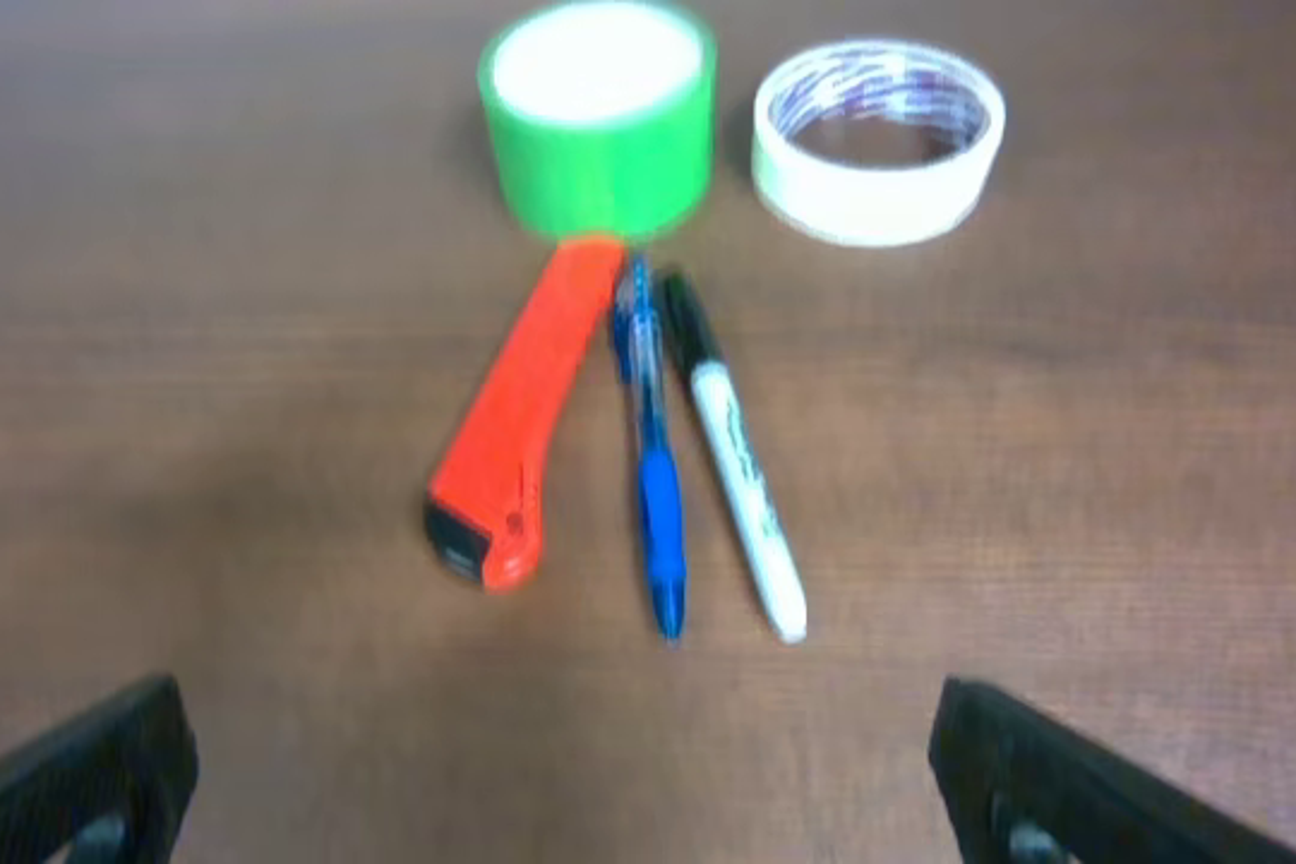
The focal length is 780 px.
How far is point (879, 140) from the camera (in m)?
0.325
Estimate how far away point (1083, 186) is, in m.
0.296
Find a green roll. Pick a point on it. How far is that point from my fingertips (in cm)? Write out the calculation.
Where the fingertips would meet: pixel (567, 715), depth ~ 9.5 cm
Green roll: pixel (601, 68), depth ~ 29.6 cm
Ahead = object depth - fingertip depth = 29.6 - 9.5 = 20.1 cm
Right of the fingertips ~ 1.2 cm
Down from the fingertips ~ -17.3 cm
Straight-line distance = sqrt(ahead**2 + right**2 + down**2) = sqrt(20.1**2 + 1.2**2 + (-17.3)**2) = 26.5 cm
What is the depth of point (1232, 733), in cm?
18.3
